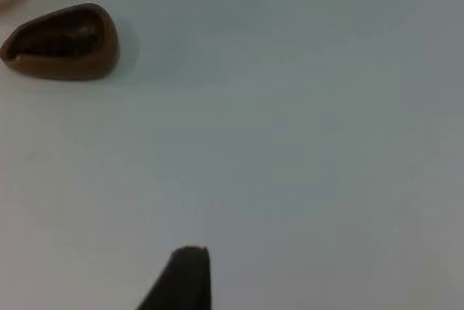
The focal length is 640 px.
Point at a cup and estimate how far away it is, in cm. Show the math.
Pixel: (61, 42)
Edges: (3, 42), (118, 42)
Size in the image = 118 − 3 = 115 px
Real size ≈ 9.2 cm
Distance from the camera = focal length × real size / size in the image = 640 × 9.2 / 115 = 51.2 cm
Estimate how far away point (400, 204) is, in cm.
44.8
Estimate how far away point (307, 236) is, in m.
0.434
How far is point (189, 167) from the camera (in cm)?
47.3
